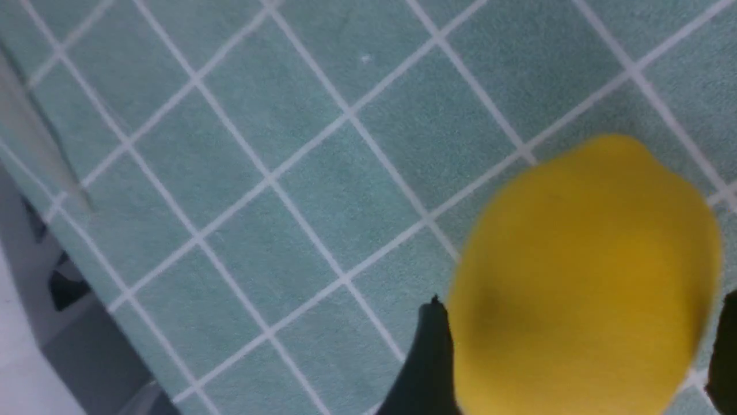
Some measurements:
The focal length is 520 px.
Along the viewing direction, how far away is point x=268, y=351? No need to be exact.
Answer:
Approx. 0.20 metres.
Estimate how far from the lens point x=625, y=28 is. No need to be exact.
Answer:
Approx. 0.16 metres.
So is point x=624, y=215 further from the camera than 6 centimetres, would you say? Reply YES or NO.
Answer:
YES.
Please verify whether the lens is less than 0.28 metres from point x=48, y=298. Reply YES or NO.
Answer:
YES.
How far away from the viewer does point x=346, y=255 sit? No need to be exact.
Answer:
Approx. 0.19 metres.
